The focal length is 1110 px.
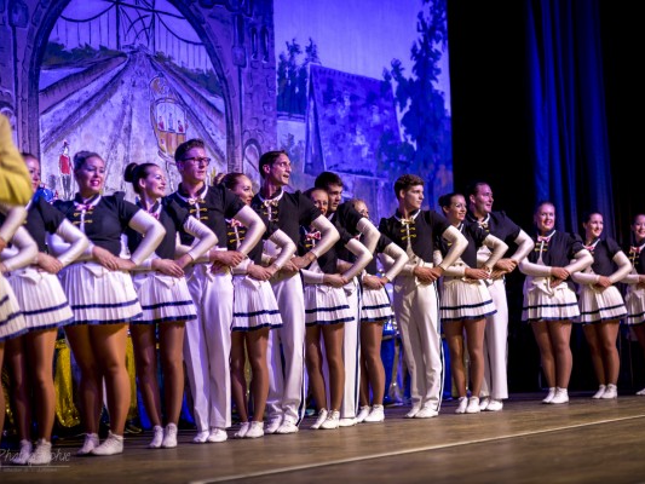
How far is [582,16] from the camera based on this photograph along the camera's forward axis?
39.5 feet

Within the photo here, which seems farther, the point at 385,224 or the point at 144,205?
the point at 385,224

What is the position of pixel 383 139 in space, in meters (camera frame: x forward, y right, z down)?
(10.41, 0.57, -0.96)

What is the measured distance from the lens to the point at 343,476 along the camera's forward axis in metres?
4.04

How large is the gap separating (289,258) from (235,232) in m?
0.36

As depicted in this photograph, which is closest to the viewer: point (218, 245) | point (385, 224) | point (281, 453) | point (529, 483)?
point (529, 483)

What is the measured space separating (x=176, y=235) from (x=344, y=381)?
153 centimetres

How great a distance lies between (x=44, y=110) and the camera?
758cm

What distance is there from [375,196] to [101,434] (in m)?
3.83

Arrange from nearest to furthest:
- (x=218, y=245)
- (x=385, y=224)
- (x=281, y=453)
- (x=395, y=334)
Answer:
(x=281, y=453) < (x=218, y=245) < (x=385, y=224) < (x=395, y=334)

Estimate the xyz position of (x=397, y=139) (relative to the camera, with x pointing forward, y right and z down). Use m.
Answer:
(10.55, 0.71, -0.97)

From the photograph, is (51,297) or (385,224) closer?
(51,297)

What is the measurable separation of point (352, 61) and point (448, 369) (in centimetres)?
331

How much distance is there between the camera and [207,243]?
600 cm

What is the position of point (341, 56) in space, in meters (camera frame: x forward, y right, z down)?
(10.08, 0.18, -1.68)

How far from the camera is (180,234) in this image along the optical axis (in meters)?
6.27

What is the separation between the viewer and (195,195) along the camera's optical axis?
6.19 meters

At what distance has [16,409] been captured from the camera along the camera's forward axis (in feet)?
17.7

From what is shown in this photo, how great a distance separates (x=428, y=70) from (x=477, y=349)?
13.0ft

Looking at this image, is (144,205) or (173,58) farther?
(173,58)

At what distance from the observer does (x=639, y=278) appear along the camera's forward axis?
371 inches

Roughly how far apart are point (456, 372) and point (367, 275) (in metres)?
1.03

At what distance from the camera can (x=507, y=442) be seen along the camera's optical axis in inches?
204
